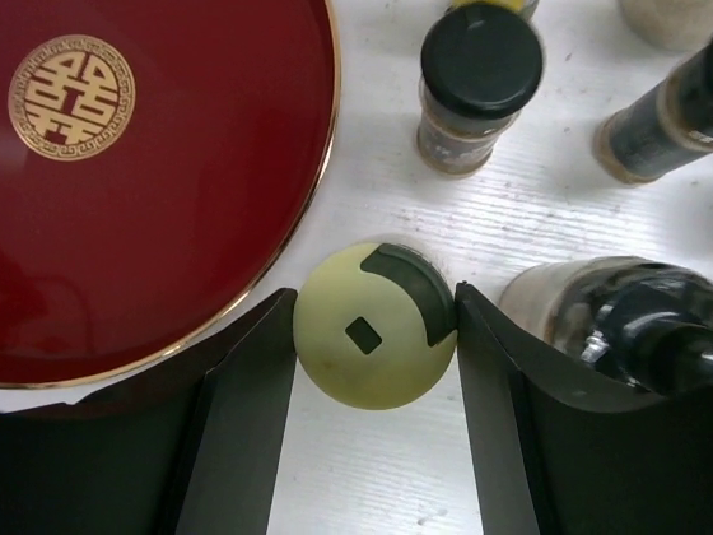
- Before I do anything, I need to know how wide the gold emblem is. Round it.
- 0.07 m
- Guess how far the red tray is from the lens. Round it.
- 0.27 m
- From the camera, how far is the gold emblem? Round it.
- 0.27 m
